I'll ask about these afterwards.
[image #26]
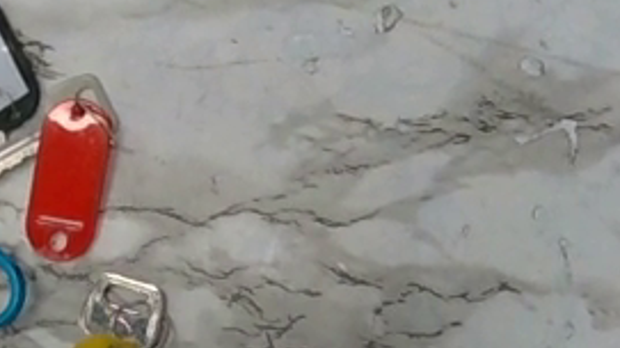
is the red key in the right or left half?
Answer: left
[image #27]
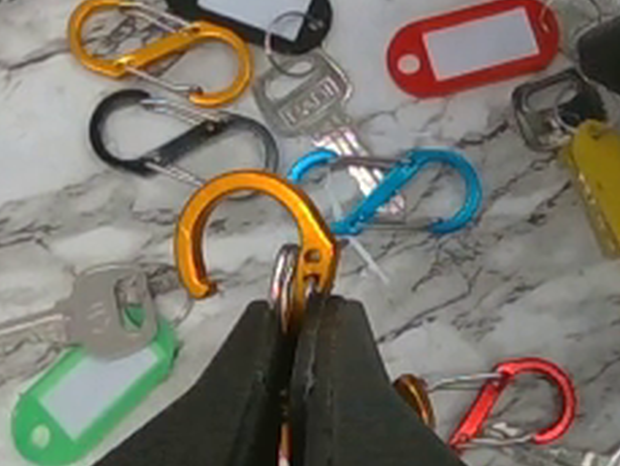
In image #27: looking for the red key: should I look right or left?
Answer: right
